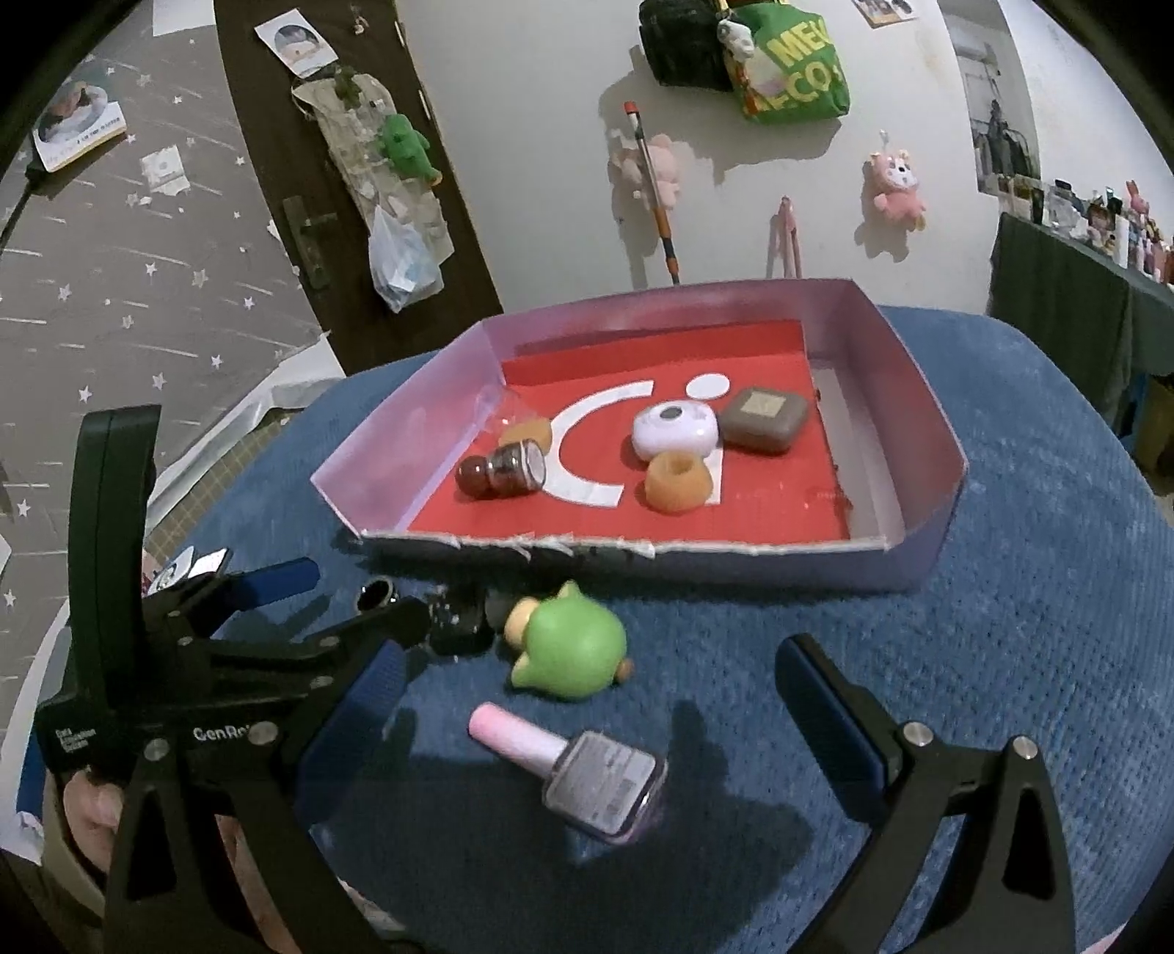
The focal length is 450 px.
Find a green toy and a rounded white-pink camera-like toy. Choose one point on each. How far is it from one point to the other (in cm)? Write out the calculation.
Green toy: at (572, 641), depth ≈ 15.4 cm
Rounded white-pink camera-like toy: at (674, 425), depth ≈ 24.6 cm
Gap across the image ≈ 10.8 cm
Depth gap = 24.6 - 15.4 = 9.2 cm
Distance = √(gap across the image² + depth gap²) = √(10.8² + 9.2²) = 14.2 cm
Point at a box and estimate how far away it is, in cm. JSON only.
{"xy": [894, 448], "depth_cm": 19.5}
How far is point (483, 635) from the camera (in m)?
0.19
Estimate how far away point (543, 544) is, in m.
0.18
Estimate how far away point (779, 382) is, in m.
0.29
